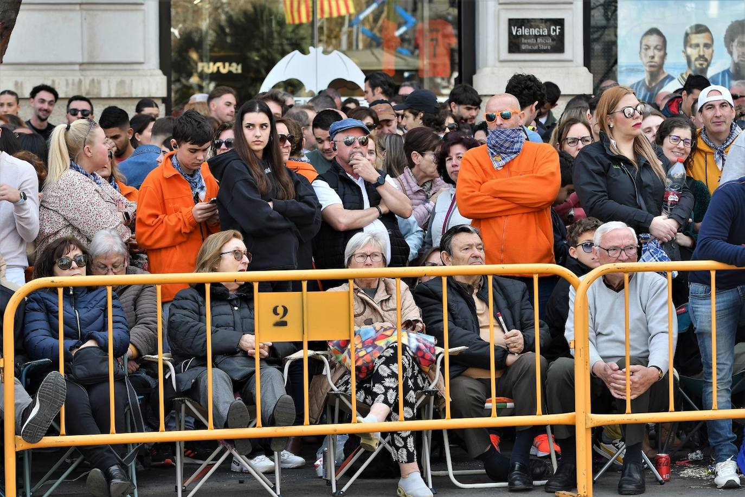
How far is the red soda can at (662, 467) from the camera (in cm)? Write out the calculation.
Edge pixels: (664, 453), (665, 481)
Real size ≈ 17.0 cm
Size in pixels = √((665 − 664)² + (481 − 453)²) = 28 px
Focal length ≈ 2100 px
Depth = focal length × real size / size in pixels = 2100 × 17.0 / 28 = 1275.0 cm
